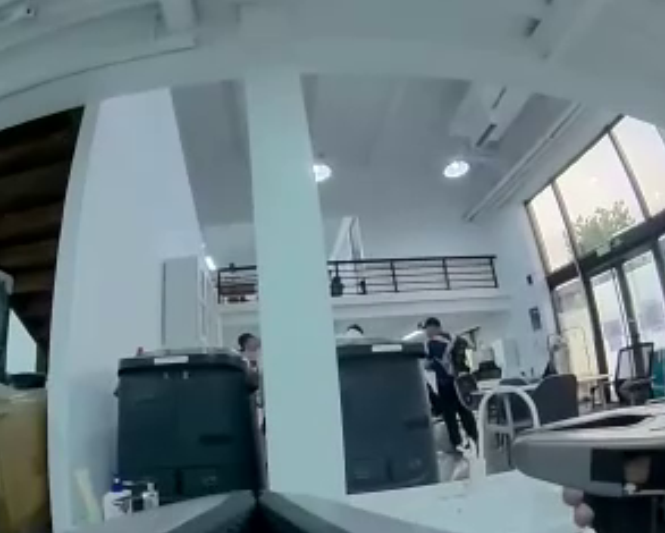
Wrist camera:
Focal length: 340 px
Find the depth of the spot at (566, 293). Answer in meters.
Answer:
6.53 m.
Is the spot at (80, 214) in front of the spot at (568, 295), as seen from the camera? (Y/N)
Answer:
Y.
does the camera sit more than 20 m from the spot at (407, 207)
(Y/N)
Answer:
N.
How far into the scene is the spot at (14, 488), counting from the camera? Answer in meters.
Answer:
0.69 m.
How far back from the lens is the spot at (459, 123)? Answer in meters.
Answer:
5.96 m.
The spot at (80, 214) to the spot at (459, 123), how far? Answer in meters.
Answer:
6.19 m.
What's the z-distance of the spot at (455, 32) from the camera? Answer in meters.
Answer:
1.64 m.
